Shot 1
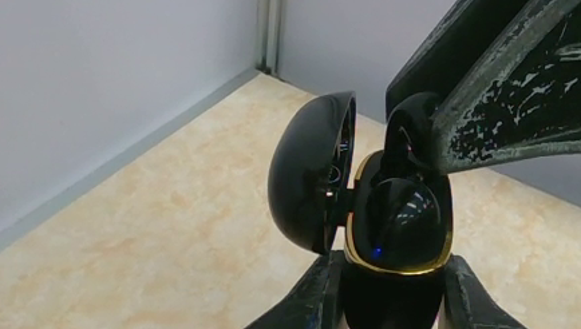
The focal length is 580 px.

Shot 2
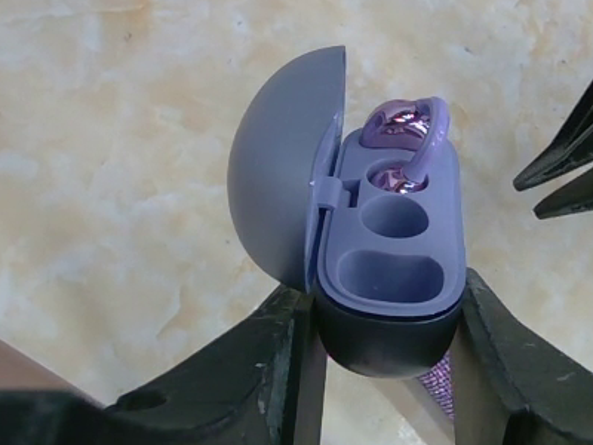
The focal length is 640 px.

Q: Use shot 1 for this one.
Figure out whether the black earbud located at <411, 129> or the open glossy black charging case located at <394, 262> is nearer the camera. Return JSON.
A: {"answer": "open glossy black charging case"}
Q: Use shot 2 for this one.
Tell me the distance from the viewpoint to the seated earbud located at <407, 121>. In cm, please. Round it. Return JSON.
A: {"answer_cm": 14}
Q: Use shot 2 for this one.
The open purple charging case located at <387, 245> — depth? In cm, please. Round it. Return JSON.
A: {"answer_cm": 12}
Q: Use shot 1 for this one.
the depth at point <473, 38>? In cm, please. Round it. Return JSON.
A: {"answer_cm": 14}
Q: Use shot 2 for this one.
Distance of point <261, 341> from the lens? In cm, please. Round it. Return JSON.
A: {"answer_cm": 10}
